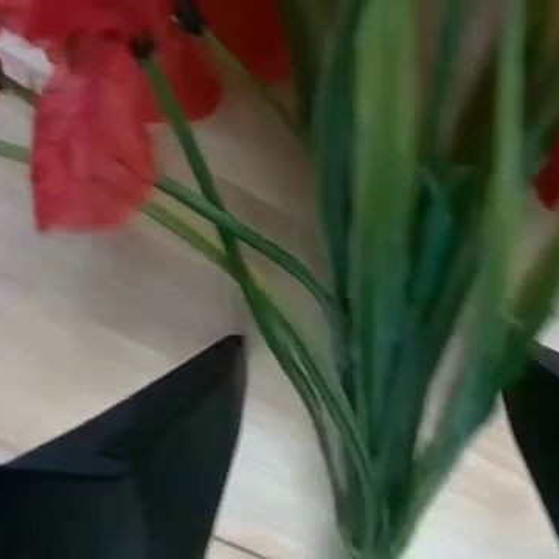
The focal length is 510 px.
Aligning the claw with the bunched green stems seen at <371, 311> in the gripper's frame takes 0 cm to the left and 2 cm up.
